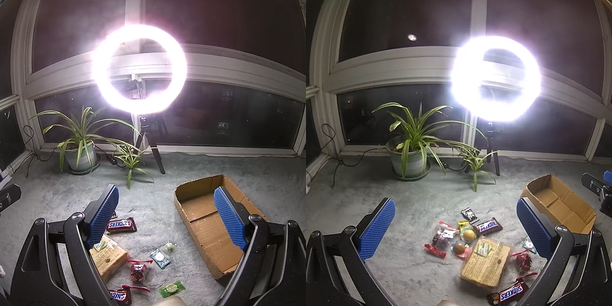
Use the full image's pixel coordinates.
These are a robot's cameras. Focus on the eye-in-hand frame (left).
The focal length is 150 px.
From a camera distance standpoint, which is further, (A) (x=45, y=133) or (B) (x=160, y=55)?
(A) (x=45, y=133)

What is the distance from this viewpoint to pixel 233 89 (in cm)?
47.9

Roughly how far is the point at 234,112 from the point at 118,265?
66.0 centimetres

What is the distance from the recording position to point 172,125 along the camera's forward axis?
0.61 m

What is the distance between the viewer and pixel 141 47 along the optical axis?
0.42 m

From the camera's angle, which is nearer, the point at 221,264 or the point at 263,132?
the point at 221,264

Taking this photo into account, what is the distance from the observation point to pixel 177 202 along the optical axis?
326 millimetres

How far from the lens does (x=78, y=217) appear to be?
0.07 metres

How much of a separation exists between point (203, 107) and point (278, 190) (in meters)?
0.45

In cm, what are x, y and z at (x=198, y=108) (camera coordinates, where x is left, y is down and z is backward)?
(-18.2, -18.0, -55.0)

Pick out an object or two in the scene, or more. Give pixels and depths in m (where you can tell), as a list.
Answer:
- green packet [172,288]
- cardboard box [213,226]: 0.314 m

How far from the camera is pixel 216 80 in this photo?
0.44 metres

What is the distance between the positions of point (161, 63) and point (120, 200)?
1.492 feet

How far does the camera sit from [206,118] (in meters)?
0.57

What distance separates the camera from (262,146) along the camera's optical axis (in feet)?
1.92

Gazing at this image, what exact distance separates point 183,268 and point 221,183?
27.6 cm

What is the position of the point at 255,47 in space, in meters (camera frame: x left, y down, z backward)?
(-0.404, -0.429, -0.354)

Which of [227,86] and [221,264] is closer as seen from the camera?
[221,264]
